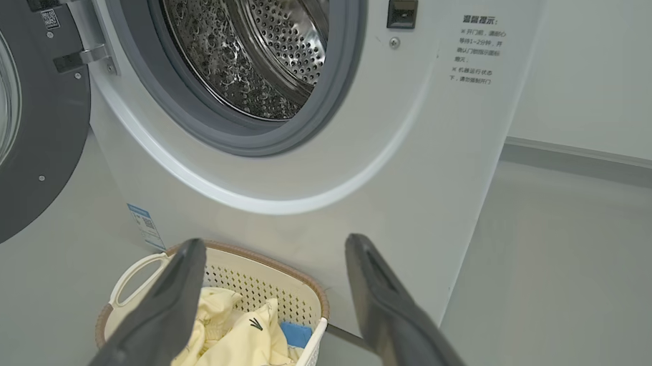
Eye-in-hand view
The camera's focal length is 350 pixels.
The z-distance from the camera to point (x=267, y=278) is 513 mm.
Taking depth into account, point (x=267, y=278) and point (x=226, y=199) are 132 mm apart.
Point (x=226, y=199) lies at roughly 492 mm from the camera.
